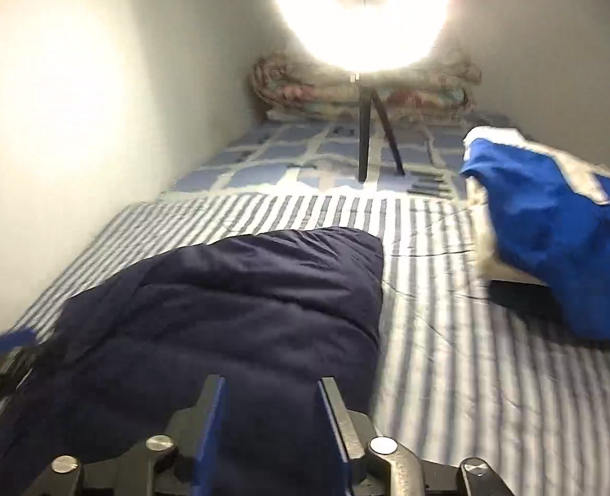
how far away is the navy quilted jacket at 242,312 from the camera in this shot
Looks like 221 mm.
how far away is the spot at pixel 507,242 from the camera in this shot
Looks like 239 mm.
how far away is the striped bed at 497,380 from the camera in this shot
Looks like 205 mm.
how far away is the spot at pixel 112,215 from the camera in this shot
Looks like 575 mm.
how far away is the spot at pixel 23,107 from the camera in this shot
Looks like 348 mm.
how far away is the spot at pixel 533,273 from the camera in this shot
Looks like 219 mm.
